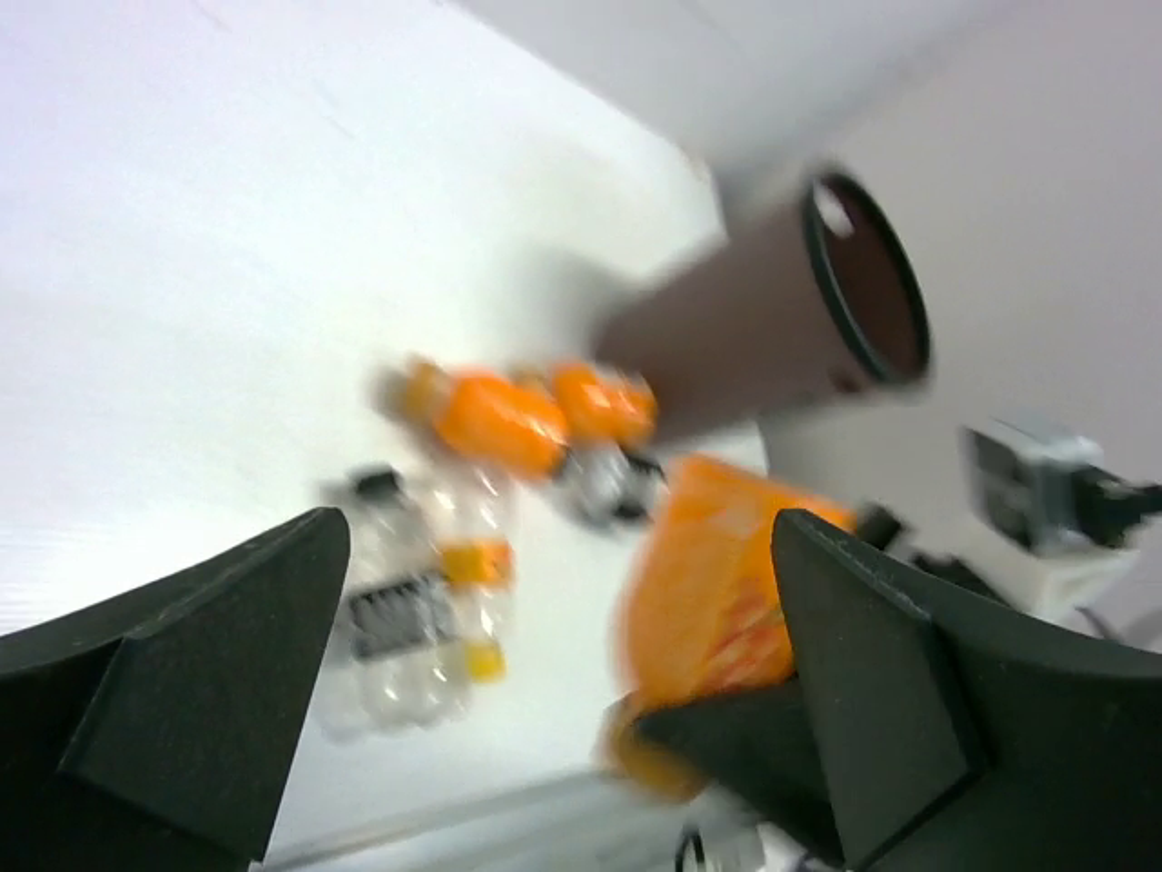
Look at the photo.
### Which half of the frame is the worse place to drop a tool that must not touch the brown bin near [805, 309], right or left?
right

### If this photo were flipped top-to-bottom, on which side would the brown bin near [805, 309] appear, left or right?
right

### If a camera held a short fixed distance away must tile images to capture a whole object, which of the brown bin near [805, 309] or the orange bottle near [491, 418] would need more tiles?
the brown bin

